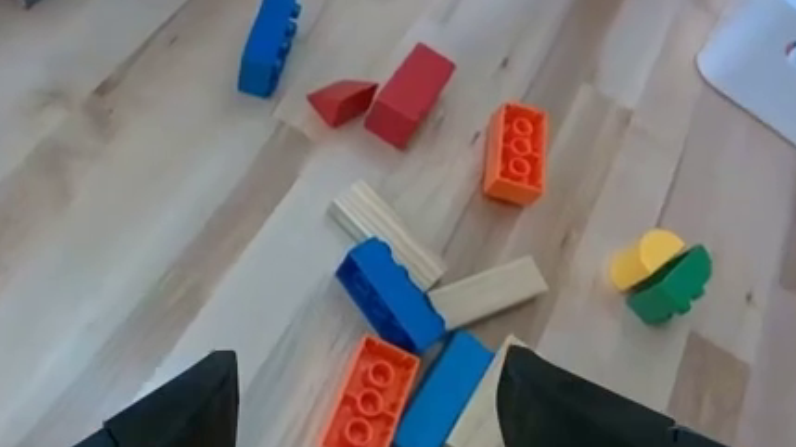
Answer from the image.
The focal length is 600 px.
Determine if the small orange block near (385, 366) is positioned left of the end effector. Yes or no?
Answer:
no
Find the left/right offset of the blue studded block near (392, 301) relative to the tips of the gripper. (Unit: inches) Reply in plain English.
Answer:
Measured left/right from the fingertips, the blue studded block near (392, 301) sits 1.3 in to the right.
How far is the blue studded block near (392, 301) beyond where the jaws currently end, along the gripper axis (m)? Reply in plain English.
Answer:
Ignoring sideways offset, the blue studded block near (392, 301) is ahead of the fingertips along the approach axis by 0.197 m.
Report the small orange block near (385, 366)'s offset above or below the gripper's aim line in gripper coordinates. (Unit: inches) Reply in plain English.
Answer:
The gripper's vertical error to the small orange block near (385, 366), expressed in its own frame, is 3.8 in down.
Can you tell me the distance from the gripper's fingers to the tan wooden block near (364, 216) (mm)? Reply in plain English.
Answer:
From the end effector fingertips to the tan wooden block near (364, 216) it is 252 mm.
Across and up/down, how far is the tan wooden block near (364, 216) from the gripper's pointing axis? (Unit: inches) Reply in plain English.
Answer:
The sideways and vertical offset from the gripper's axis to the tan wooden block near (364, 216) is 0.8 in to the right and 1.3 in down.
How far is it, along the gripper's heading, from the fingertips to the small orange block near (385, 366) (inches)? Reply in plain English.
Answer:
In the gripper's forward direction, the gap from the tips to the small orange block near (385, 366) measures 7.3 in.
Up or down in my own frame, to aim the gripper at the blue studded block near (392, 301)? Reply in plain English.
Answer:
In the tool frame, the vertical direction toward the blue studded block near (392, 301) is down.
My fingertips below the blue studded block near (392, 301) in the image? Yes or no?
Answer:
Yes.
